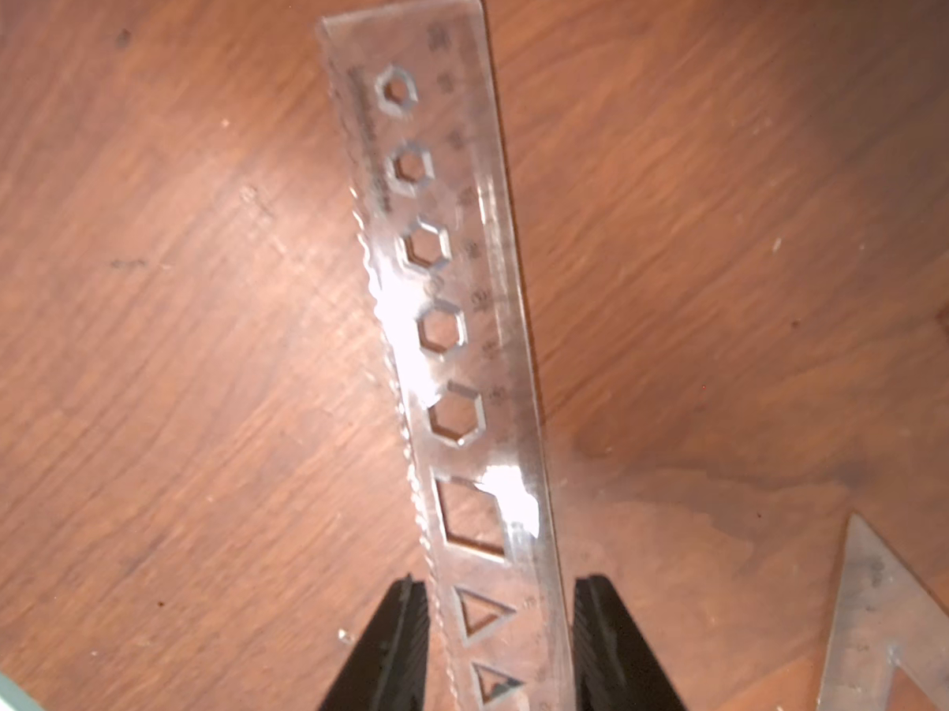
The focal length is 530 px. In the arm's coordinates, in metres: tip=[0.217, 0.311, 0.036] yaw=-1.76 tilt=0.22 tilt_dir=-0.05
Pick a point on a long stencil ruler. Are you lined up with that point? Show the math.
Long stencil ruler: pixel (411, 70)
Spot straight below the gripper: (518, 515)
Gap right in the image ≈ -0.022 m
Gap up in the image ≈ 0.089 m
Image right, in the arm's axes = (cos(yaw), sin(yaw)) = (cos(-1.76), sin(-1.76)) = (-0.188, -0.982)
Image up, in the arm's axes = (-sin(yaw), cos(yaw)) = (0.982, -0.188)
Move = gap right × image right + gap up × image up = -0.022 × (-0.188, -0.982) + 0.089 × (0.982, -0.188) = (0.092, 0.005) m
Target = tip + move = (0.217, 0.311) + (0.092, 0.005) = (0.309, 0.316) m
Length of the move = √(0.092² + 0.005²) = 0.092 m
Lined up (within 0.02 m)? 0.092 ≥ 0.02, so no
